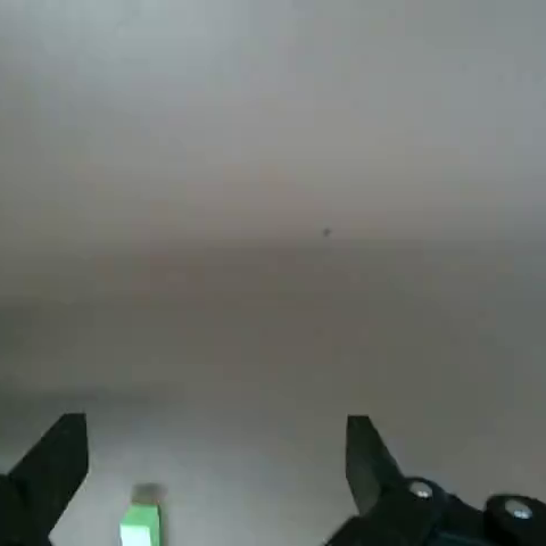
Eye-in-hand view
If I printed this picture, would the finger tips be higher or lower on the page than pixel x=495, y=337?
In the picture, the finger tips appear lower than pixel x=495, y=337.
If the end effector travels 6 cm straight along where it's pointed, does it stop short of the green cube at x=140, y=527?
Yes
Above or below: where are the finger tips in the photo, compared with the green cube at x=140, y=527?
In the photo, the finger tips are above the green cube at x=140, y=527.
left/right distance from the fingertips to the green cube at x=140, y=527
6 cm left or so.
